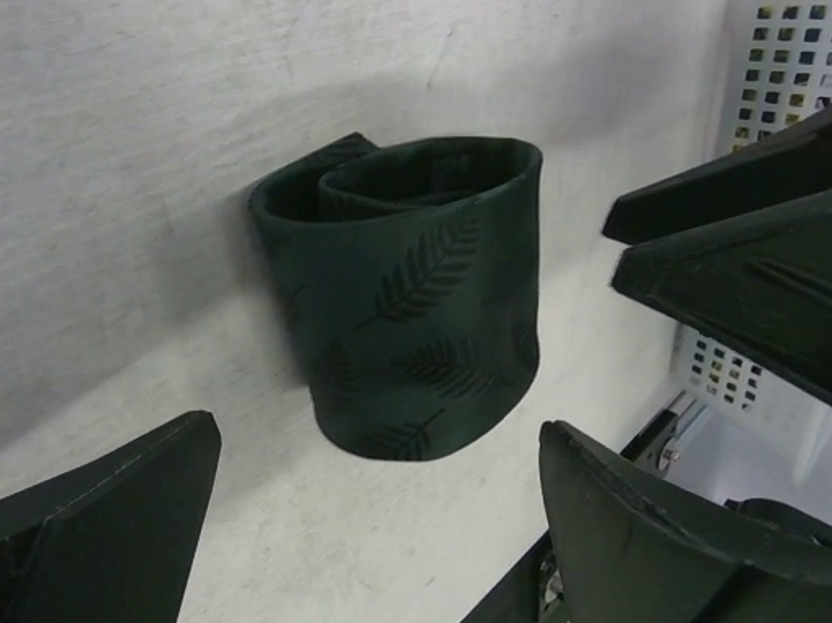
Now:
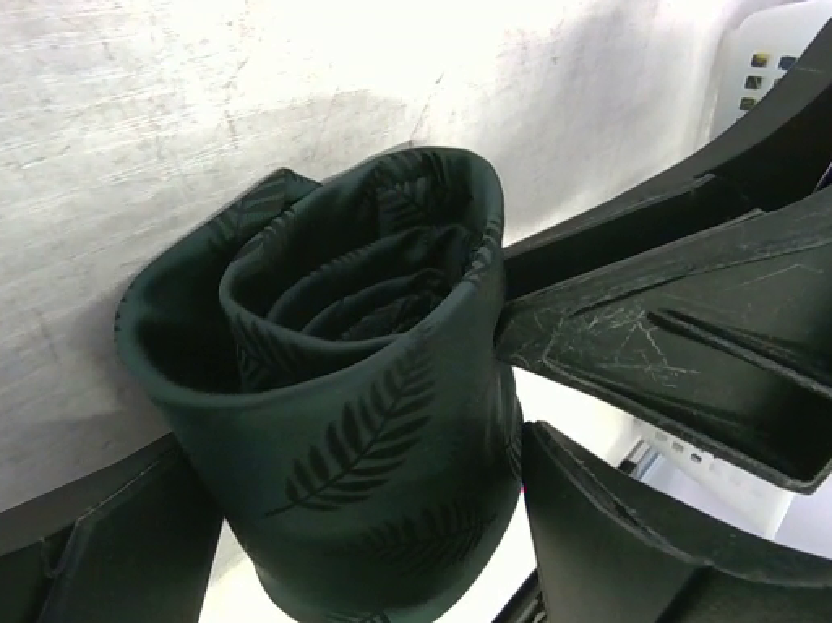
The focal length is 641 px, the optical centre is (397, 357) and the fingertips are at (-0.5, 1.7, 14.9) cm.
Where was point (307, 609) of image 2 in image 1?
[362, 429]
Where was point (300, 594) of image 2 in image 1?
[360, 411]
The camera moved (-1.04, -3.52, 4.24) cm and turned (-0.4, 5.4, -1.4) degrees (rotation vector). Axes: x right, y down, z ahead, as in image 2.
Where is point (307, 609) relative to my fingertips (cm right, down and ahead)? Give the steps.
Same point in image 1: (362, 429)
Lens distortion: small
With the camera's turn undone = (362, 429) rotated by (0.4, -5.4, 1.4) degrees = (299, 424)
Parallax in y = 424 - 609 = -185 px
Pixels from centre = 424 - 357 = 67 px
Depth = (focal length · move down - pixels from centre · move ahead) / parallax = (641 · (-3.52) - 67 · 4.24) / (-185) = (-2256.32 - 284.08) / (-185) = -2540.4 / (-185) = 13.7 cm
Right of the camera = (x - centre x) · depth / focal length = (307 - 397) · 13.7 / 641 = -1.9 cm
Down from the camera = (y - centre y) · depth / focal length = (609 - 357) · 13.7 / 641 = 5.4 cm
Offset = (right, down, depth) - fingertips = (-1.9, 5.4, 13.7) - (-0.5, 1.7, 14.9) = (-1.4, 3.7, -1.2) cm
Between the fingers? maybe
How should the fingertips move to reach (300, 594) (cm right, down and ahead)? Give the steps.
Same point in image 1: (360, 411)
Lens distortion: small
With the camera's turn undone = (360, 411) rotated by (0.4, -5.4, 1.4) degrees = (298, 405)
Parallax in y = 405 - 594 = -189 px
Pixels from centre = 405 - 357 = 48 px
Depth = (focal length · move down - pixels from centre · move ahead) / parallax = (641 · (-3.52) - 48 · 4.24) / (-189) = (-2256.32 - 203.52) / (-189) = -2459.84 / (-189) = 13.0 cm
Right of the camera = (x - centre x) · depth / focal length = (300 - 397) · 13.0 / 641 = -2.0 cm
Down from the camera = (y - centre y) · depth / focal length = (594 - 357) · 13.0 / 641 = 4.8 cm
Offset = (right, down, depth) - fingertips = (-2.0, 4.8, 13.0) - (-0.5, 1.7, 14.9) = (-1.5, 3.1, -1.9) cm
Between the fingers? maybe
